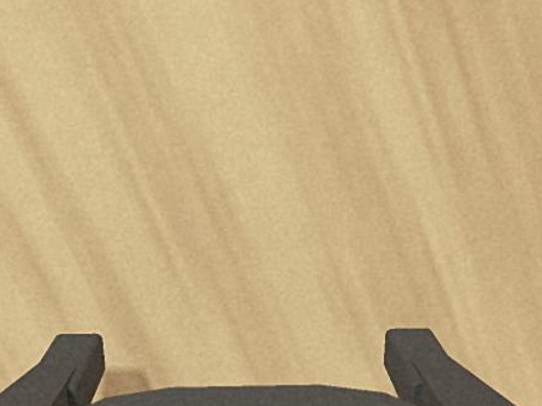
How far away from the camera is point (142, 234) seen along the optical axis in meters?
0.14

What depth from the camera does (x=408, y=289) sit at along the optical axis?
5.56 inches

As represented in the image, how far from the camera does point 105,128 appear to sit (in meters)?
0.13

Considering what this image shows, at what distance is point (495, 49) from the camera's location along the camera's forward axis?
0.13 metres

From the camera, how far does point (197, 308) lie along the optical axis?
14.1 cm

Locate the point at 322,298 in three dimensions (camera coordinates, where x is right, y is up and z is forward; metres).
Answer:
(0.012, -0.022, 0.141)

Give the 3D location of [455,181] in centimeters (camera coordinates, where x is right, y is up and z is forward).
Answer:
(4.1, 0.5, 13.7)

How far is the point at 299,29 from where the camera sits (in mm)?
130

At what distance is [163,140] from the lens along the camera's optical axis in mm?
133

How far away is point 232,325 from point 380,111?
60 mm

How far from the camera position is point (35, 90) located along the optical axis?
0.13 metres

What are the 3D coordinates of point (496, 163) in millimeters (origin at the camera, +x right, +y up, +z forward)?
(50, 9, 136)

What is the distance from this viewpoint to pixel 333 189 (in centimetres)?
13.6
